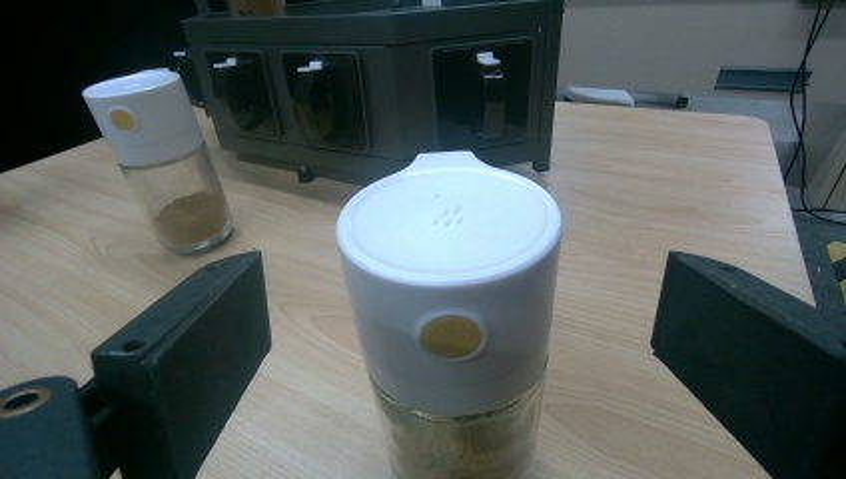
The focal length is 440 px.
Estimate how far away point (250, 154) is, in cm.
48.9
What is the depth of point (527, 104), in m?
0.361
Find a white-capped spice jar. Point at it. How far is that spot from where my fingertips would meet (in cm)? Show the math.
Where the fingertips would meet: pixel (456, 265), depth ≈ 11.2 cm
White-capped spice jar: pixel (449, 330), depth ≈ 9.9 cm
Ahead = object depth - fingertip depth = 9.9 - 11.2 = -1.3 cm
Right of the fingertips ≈ -0.3 cm
Down from the fingertips ≈ 1.4 cm
Straight-line distance = sqrt(ahead^2 + right^2 + down^2) = sqrt((-1.3)^2 + (-0.3)^2 + 1.4^2) = 1.9 cm
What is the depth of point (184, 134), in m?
0.306
